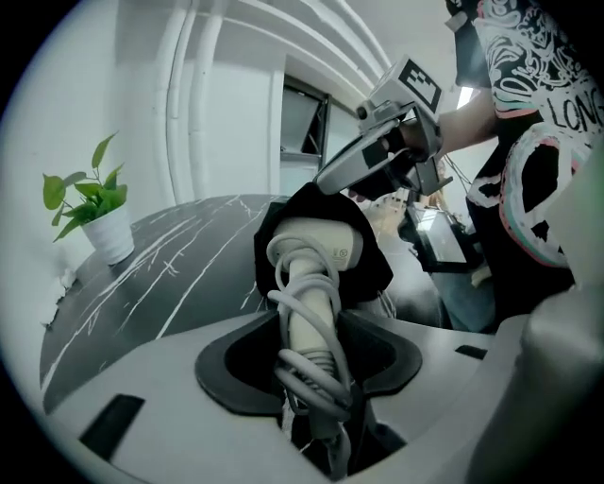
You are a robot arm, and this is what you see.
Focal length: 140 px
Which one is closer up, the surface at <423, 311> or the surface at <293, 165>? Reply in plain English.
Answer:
The surface at <423, 311>, I think.
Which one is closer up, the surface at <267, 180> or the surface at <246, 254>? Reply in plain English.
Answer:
The surface at <246, 254>, I think.
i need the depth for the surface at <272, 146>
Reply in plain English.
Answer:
Looks like 96.9 cm.
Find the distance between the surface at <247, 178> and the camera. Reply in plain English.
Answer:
The surface at <247, 178> sits about 95.3 cm away.
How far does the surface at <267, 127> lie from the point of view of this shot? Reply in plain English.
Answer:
Somewhere near 87.4 cm.
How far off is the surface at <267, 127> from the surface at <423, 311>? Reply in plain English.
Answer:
Roughly 126.4 cm.
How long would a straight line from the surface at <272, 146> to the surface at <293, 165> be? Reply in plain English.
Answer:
62.4 cm
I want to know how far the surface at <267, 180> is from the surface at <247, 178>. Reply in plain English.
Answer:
Approximately 18.1 cm.
